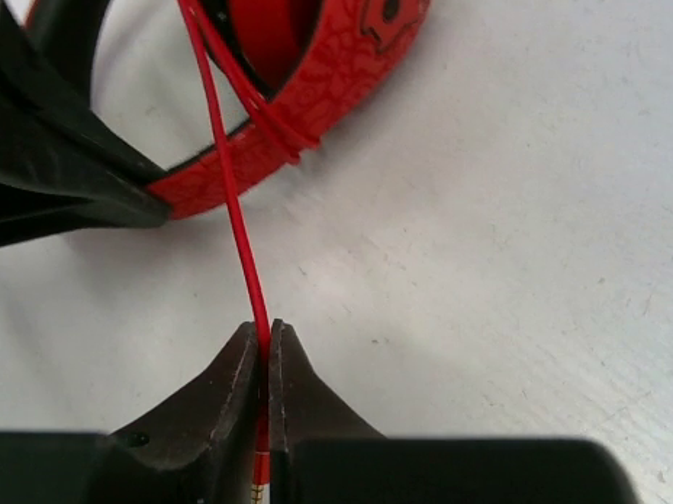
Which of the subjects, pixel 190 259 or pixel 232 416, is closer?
pixel 232 416

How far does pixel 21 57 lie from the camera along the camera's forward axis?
0.138 m

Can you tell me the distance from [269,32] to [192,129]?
90mm

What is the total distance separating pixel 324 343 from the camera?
198 millimetres

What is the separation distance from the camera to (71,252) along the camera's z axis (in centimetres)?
25.4

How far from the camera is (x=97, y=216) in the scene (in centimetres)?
19.6

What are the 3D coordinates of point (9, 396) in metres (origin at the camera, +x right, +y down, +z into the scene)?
(-0.142, 0.063, 0.233)

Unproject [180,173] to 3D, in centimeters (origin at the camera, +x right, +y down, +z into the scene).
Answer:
(-5.4, -2.7, 19.5)

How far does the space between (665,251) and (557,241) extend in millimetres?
29

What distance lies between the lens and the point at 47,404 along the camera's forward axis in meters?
0.224

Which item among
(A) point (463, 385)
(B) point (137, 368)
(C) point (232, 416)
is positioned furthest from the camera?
(B) point (137, 368)

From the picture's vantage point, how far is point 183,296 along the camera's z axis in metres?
0.224

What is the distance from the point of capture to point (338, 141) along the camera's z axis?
0.230 metres

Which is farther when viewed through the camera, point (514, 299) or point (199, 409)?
point (514, 299)

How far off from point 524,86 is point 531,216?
0.053 m

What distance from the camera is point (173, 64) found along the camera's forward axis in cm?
28.1

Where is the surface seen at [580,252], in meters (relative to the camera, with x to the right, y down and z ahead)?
(0.076, 0.000, 0.183)

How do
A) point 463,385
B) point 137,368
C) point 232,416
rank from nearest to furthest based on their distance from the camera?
point 232,416
point 463,385
point 137,368

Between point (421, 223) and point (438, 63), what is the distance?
7.0cm

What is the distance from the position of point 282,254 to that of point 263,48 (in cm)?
7.4

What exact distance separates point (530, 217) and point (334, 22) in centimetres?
8.9

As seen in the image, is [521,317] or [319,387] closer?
[319,387]

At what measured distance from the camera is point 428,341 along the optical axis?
0.612 ft
